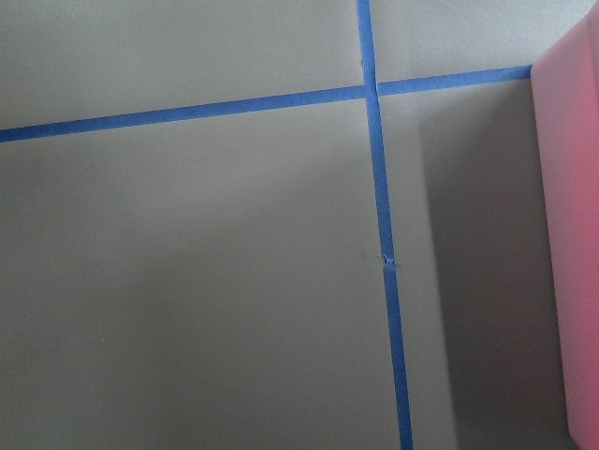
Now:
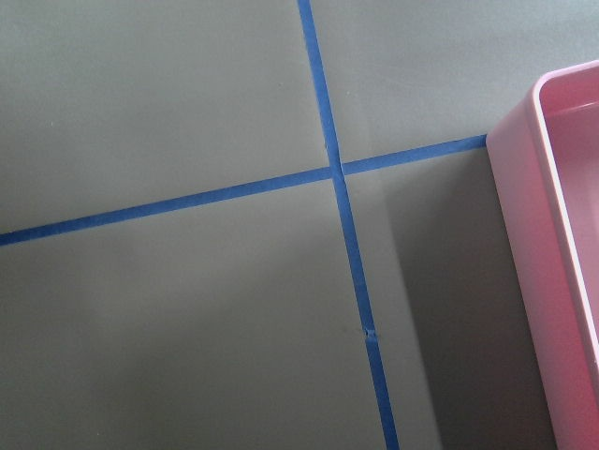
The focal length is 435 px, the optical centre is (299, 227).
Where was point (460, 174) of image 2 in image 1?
[500, 105]
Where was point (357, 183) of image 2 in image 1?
[391, 105]
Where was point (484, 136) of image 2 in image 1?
[529, 66]
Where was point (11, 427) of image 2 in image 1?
[13, 328]
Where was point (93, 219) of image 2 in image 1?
[110, 121]
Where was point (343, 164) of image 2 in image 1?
[379, 84]
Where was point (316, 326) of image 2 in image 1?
[334, 250]
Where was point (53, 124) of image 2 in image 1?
[74, 15]
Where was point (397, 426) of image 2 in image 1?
[407, 356]
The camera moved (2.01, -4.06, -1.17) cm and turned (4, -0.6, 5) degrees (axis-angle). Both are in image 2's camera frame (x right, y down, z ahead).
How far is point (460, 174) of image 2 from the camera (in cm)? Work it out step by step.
Match in image 1: (500, 105)
Lens distortion: small
With the camera's turn undone = (500, 105) rotated by (-4, 0.6, -5) degrees = (492, 120)
Shift in y = 120 - 174 = -54 px
Pixels from centre = 120 - 227 = -107 px
Depth = (focal length * move down - pixels from centre * move ahead) / shift = (435 * (-4.06) - (-107) * (-1.17)) / (-54) = (-1766.1 - 125.19) / (-54) = -1891.29 / (-54) = 35.0 cm
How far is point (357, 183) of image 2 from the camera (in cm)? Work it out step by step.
Match in image 1: (391, 105)
Lens distortion: small
With the camera's turn undone = (391, 105) rotated by (-4, 0.6, -5) degrees = (385, 129)
Shift in y = 129 - 183 = -54 px
Pixels from centre = 129 - 227 = -98 px
Depth = (focal length * move down - pixels from centre * move ahead) / shift = (435 * (-4.06) - (-98) * (-1.17)) / (-54) = (-1766.1 - 114.66) / (-54) = -1880.76 / (-54) = 34.8 cm
